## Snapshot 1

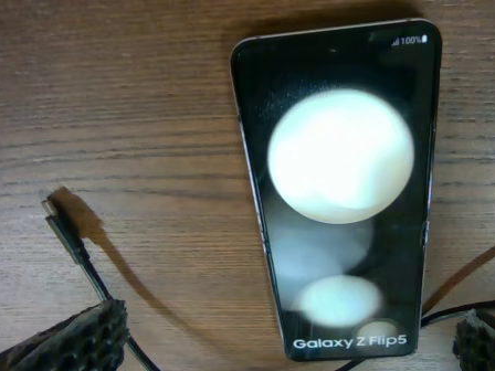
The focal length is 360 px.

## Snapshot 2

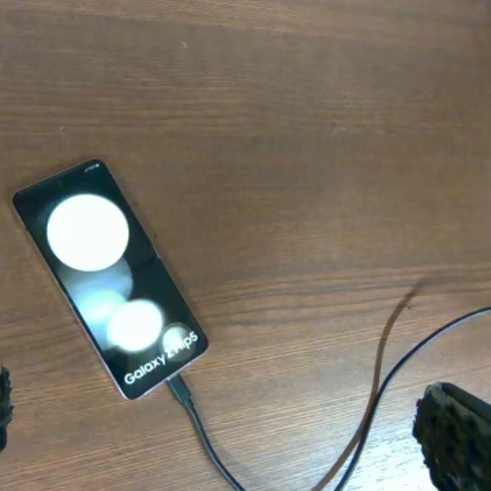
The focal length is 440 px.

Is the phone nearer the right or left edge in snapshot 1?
Right
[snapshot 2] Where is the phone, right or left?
Left
